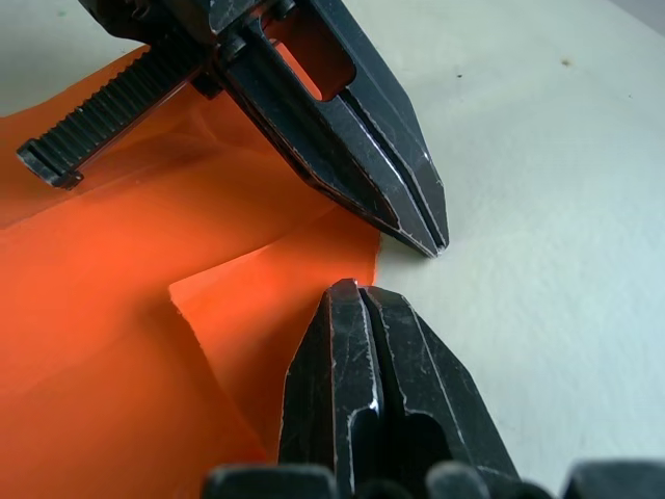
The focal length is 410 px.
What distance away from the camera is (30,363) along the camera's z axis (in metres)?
0.090

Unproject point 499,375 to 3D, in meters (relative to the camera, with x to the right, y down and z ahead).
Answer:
(0.039, 0.030, 0.095)

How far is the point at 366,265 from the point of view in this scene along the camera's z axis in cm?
11.1

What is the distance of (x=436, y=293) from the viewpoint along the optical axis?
0.108 m

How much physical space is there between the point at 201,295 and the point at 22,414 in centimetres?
4.3

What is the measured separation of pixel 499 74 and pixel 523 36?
30 mm

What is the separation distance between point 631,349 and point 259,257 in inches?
3.82

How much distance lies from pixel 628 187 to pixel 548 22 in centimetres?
9.1

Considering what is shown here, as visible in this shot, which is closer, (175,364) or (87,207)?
(175,364)

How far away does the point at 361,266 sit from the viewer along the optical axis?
0.111 m

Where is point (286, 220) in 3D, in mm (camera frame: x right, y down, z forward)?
(-13, -7, 117)

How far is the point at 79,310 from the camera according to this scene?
0.316ft

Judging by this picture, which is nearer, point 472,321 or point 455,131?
point 472,321

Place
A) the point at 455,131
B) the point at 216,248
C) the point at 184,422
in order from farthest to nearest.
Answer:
the point at 455,131
the point at 216,248
the point at 184,422

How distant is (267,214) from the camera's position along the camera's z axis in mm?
117

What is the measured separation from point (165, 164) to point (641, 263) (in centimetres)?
14.2

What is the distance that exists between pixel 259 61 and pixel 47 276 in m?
0.074

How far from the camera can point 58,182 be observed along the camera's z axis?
0.098 meters

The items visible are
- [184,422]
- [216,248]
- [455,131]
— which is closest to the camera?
[184,422]

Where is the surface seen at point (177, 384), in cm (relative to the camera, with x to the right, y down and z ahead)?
(-3.4, 3.0, 8.9)

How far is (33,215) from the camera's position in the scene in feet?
0.362

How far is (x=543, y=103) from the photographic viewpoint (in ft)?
0.495

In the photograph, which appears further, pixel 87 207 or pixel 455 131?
pixel 455 131
